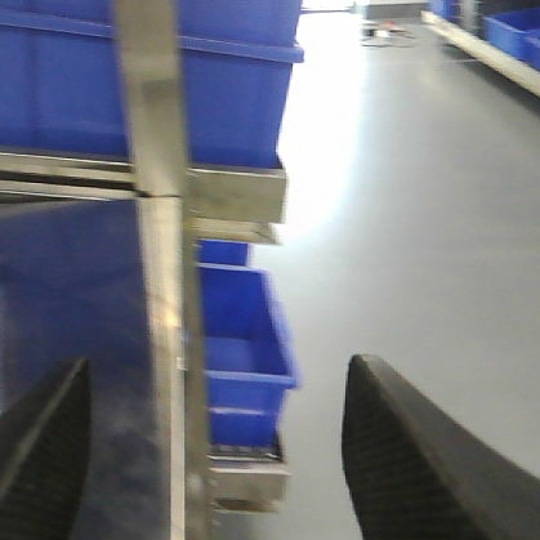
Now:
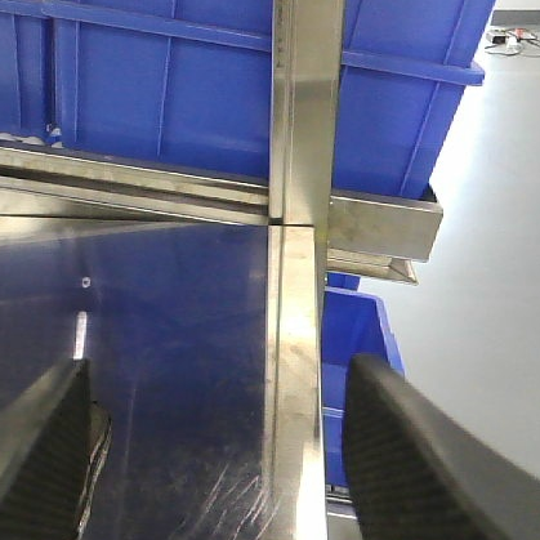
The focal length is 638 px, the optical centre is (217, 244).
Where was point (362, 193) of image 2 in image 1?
[219, 165]
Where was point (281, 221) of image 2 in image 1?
[147, 193]
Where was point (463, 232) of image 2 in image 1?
[345, 210]
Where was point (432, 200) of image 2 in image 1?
[279, 167]
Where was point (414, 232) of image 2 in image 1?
[268, 197]
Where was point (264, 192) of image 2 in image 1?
[129, 169]
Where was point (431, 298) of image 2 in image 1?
[318, 272]
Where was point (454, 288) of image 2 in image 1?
[338, 261]
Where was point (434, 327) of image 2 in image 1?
[322, 298]
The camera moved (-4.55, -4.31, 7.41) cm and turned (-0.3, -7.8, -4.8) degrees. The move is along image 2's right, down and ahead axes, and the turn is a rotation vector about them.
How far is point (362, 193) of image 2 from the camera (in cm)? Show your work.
Same point in image 1: (219, 165)
Lens distortion: small
Without the rotation = (219, 165) rotated by (0.3, 7.8, 4.8) degrees = (313, 165)
Disparity in x = 313 - 362 = -49 px
Pixels from centre = 313 - 217 = 96 px
Depth = (focal length × move right - pixels from centre × move ahead) / disparity = (638 × (-4.55) - 96 × 7.41) / (-49) = (-2902.9 - 711.36) / (-49) = -3614.26 / (-49) = 73.8 cm
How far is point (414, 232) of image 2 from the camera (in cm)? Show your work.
Same point in image 1: (268, 197)
Lens distortion: small
Without the rotation = (268, 197) rotated by (0.3, 7.8, 4.8) degrees = (361, 201)
Disparity in x = 361 - 414 = -53 px
Pixels from centre = 361 - 217 = 144 px
Depth = (focal length × move right - pixels from centre × move ahead) / disparity = (638 × (-4.55) - 144 × 7.41) / (-53) = (-2902.9 - 1067.04) / (-53) = -3969.94 / (-53) = 74.9 cm
